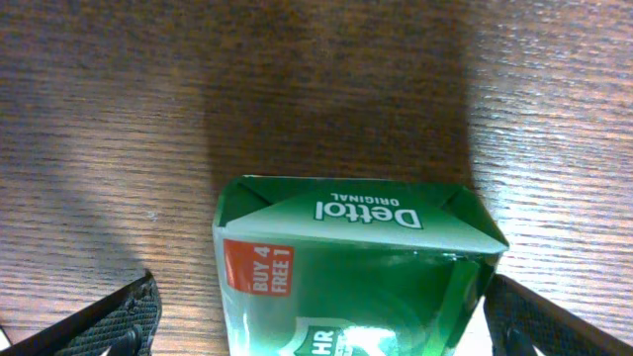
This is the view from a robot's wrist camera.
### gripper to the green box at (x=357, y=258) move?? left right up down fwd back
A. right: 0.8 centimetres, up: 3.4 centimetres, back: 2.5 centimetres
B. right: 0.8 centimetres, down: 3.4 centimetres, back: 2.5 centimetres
A

